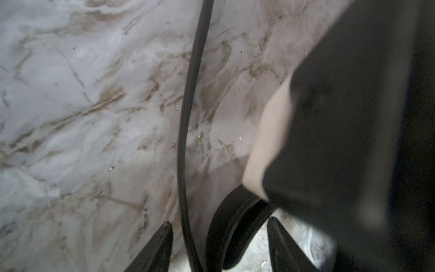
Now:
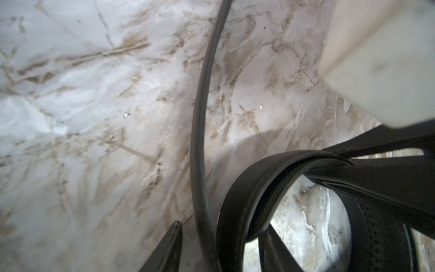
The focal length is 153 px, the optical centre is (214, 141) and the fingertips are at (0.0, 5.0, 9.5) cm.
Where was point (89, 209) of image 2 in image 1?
[88, 258]
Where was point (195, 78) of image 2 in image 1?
[173, 120]
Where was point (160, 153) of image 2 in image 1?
[146, 199]
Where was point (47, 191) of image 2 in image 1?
[50, 248]
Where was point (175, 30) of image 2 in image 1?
[149, 74]
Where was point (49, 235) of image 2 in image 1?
out of view
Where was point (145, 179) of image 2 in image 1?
[134, 226]
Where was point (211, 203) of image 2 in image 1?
[197, 238]
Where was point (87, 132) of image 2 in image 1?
[78, 191]
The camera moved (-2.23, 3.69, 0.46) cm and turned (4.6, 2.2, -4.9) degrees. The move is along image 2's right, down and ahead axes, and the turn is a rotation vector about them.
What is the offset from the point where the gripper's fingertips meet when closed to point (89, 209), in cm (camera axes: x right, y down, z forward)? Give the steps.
In image 1: (88, 258)
Lens distortion: small
Corrected for the turn = (88, 258) rotated by (-4.6, -2.2, 4.9) degrees = (57, 271)
Shift in y = 271 − 209 = 62 px
Pixels from centre = 271 − 141 = 130 px
Depth = (focal length × move down − pixels from centre × move ahead) / shift = (153 × 3.69 − 130 × 0.46) / 62 = (564.57 − 59.8) / 62 = 504.77 / 62 = 8.1 cm
Right of the camera ≈ -6.7 cm
Down from the camera ≈ 3.4 cm
Offset = (right, down, depth) − fingertips = (-6.7, 3.4, 8.1) − (0.0, 5.0, 9.5) = (-6.7, -1.6, -1.4) cm
Between the fingers? no
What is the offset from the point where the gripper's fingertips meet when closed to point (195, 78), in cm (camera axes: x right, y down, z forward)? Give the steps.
In image 1: (173, 120)
Lens distortion: small
Corrected for the turn = (173, 120) rotated by (-4.6, -2.2, 4.9) degrees = (168, 129)
Shift in y = 129 − 78 = 51 px
Pixels from centre = 129 − 141 = -12 px
Depth = (focal length × move down − pixels from centre × move ahead) / shift = (153 × 3.69 − (-12) × 0.46) / 51 = (564.57 − (-5.52)) / 51 = 570.09 / 51 = 11.2 cm
Right of the camera ≈ -1.4 cm
Down from the camera ≈ -4.3 cm
Offset = (right, down, depth) − fingertips = (-1.4, -4.3, 11.2) − (0.0, 5.0, 9.5) = (-1.4, -9.3, 1.7) cm
Between the fingers? no
